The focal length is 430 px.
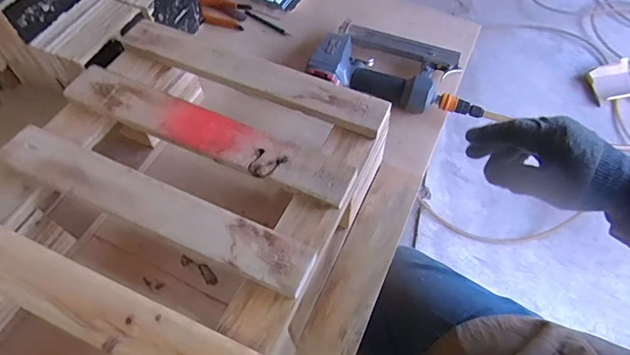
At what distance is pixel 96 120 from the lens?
20.32 inches

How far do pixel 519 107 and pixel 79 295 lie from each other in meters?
1.40

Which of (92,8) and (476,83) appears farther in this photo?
(476,83)

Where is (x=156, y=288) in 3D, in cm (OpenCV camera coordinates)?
(-18.6, 13.0, 53.1)

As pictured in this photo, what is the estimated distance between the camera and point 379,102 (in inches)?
20.00

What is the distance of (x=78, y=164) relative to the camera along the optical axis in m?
0.46

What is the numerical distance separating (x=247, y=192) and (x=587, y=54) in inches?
59.84

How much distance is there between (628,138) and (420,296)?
1257 millimetres

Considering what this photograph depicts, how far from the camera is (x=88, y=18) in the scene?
60.1cm

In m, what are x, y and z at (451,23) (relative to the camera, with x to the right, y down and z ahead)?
(0.262, -0.296, 0.799)

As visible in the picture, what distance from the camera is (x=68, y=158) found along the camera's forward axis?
1.529 feet

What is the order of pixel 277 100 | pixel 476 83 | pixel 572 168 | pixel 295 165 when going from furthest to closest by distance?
pixel 476 83, pixel 277 100, pixel 295 165, pixel 572 168

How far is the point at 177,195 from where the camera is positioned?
17.35 inches

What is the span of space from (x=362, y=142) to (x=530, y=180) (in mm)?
185

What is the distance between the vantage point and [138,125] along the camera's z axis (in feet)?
1.62

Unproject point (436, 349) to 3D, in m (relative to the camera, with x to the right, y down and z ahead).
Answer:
(0.154, 0.216, 0.550)

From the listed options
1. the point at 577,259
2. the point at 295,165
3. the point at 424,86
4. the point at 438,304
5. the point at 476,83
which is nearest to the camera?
the point at 295,165

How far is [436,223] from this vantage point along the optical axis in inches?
48.23

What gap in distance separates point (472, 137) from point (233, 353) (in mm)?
304

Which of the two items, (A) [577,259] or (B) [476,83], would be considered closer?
(A) [577,259]

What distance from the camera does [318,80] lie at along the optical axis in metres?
0.52

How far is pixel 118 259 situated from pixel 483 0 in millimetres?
1618

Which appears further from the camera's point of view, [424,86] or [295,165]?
[424,86]
